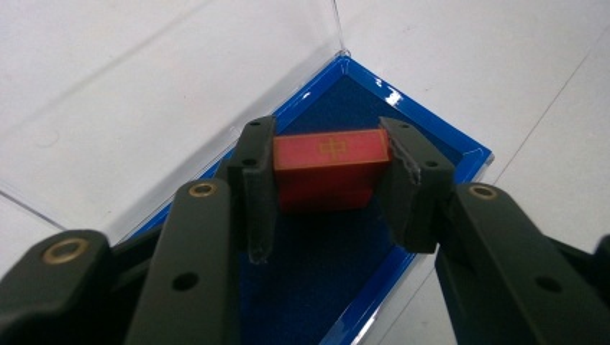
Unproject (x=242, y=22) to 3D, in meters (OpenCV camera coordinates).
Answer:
(-0.037, -0.090, 0.185)

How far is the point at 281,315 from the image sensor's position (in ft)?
0.35

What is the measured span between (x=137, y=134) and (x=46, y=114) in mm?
49

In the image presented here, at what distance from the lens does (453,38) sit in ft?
0.60

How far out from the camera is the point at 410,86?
0.543 feet

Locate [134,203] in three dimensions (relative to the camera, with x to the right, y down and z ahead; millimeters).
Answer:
(-76, 14, 138)

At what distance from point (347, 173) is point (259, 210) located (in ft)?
0.10

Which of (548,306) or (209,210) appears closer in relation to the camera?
(548,306)

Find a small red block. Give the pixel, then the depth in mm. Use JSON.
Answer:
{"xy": [331, 168], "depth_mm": 96}

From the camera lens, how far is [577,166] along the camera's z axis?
0.483 ft

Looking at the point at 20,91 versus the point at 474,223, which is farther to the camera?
the point at 20,91

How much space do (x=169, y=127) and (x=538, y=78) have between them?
0.20 meters

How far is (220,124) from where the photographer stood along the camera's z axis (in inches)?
6.12

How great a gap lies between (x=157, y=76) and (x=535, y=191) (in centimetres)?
19.6

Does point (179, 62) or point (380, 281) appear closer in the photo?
point (380, 281)

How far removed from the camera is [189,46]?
0.578ft

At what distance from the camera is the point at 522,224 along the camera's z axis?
6.6cm

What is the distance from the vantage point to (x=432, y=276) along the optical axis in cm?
12.5
